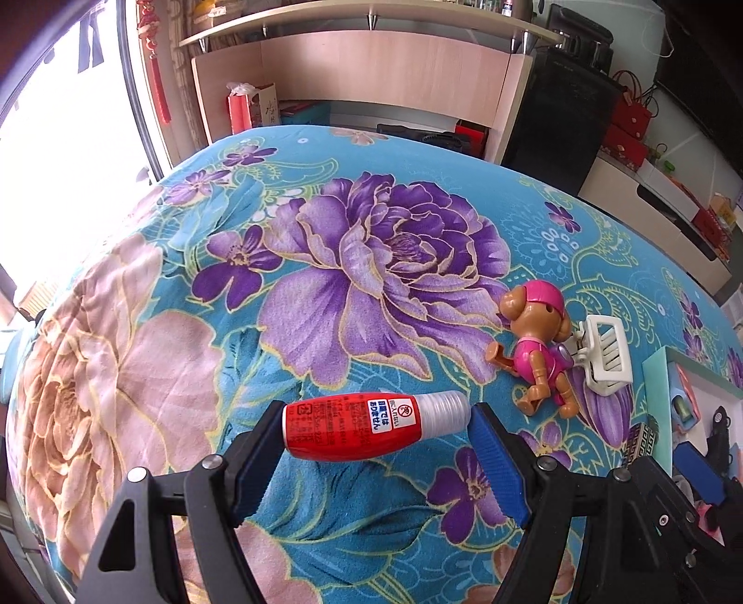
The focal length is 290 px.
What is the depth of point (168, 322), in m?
0.153
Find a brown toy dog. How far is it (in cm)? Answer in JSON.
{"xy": [537, 315], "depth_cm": 14.1}
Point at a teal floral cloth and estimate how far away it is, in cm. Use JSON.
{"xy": [295, 263], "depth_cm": 18.6}
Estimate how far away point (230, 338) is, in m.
0.155
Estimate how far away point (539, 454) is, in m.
0.129
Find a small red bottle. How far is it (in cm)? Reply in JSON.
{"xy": [365, 424], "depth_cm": 10.3}
